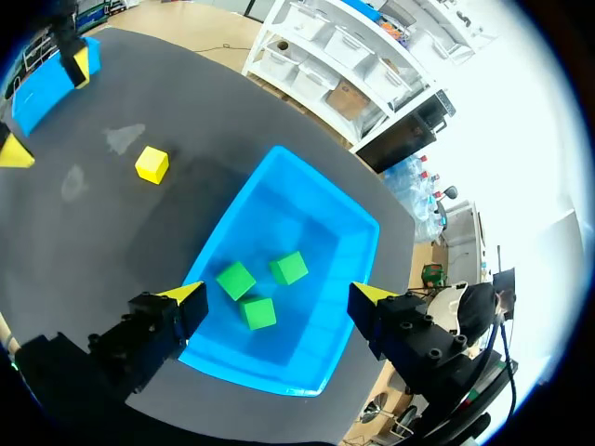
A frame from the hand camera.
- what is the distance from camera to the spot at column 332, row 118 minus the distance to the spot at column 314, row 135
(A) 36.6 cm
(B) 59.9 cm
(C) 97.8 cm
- (C) 97.8 cm
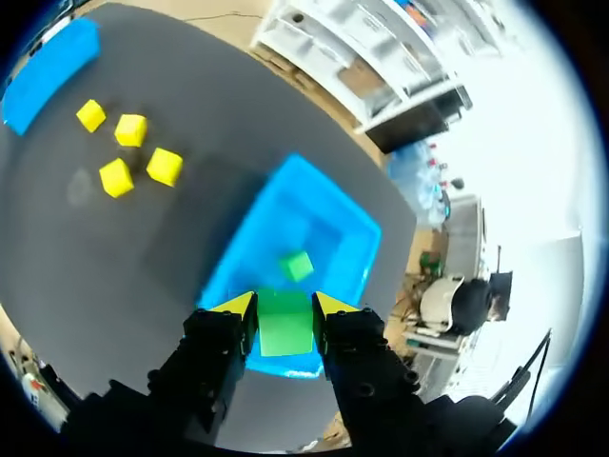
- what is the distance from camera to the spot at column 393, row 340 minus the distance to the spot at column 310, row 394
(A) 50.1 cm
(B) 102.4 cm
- (B) 102.4 cm
